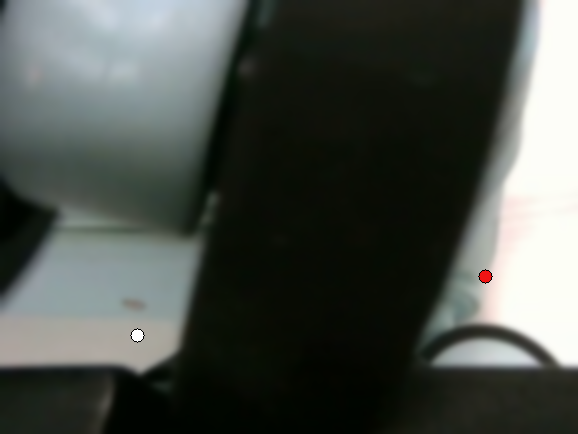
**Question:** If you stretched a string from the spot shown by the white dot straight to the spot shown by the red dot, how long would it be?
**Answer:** 163mm

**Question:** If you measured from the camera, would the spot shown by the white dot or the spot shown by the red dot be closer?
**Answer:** the spot shown by the red dot

